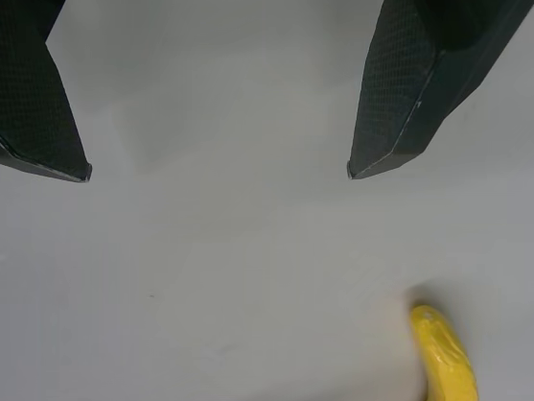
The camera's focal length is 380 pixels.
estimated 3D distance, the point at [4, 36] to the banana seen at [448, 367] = 201 mm.
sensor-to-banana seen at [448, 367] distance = 175 mm.
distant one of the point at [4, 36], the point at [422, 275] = The point at [422, 275].
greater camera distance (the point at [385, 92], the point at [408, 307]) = The point at [408, 307].
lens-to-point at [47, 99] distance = 79 mm.
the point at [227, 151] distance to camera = 128 mm.
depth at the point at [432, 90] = 60 mm.
